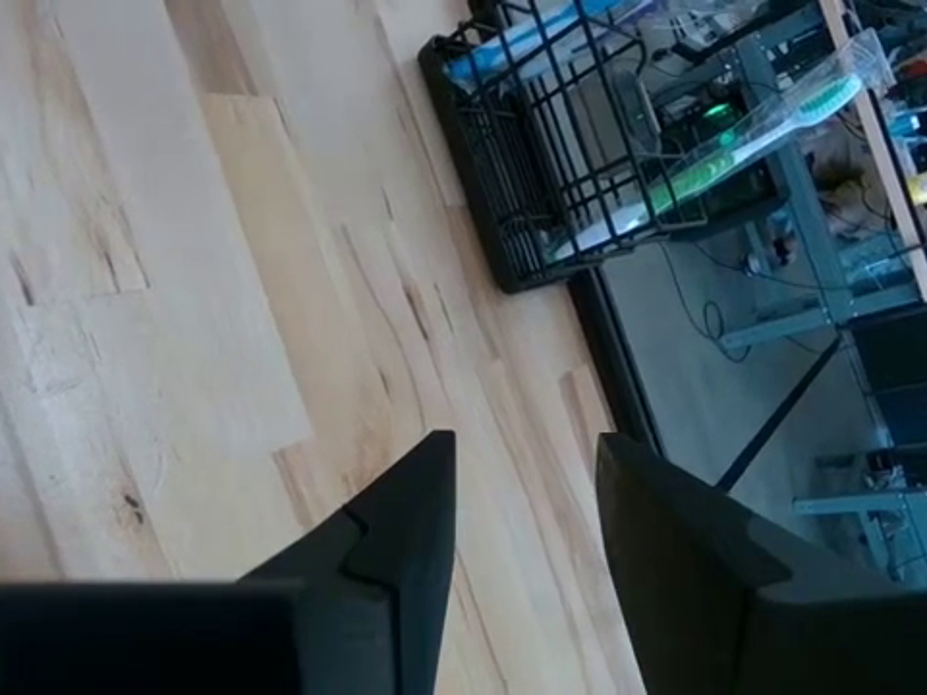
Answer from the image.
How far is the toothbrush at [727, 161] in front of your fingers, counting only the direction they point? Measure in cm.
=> 25.8 cm
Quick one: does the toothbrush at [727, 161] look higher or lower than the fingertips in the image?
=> higher
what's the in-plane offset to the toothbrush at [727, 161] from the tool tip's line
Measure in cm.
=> 12.9 cm right, 3.2 cm up
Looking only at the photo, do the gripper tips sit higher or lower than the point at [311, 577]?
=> higher
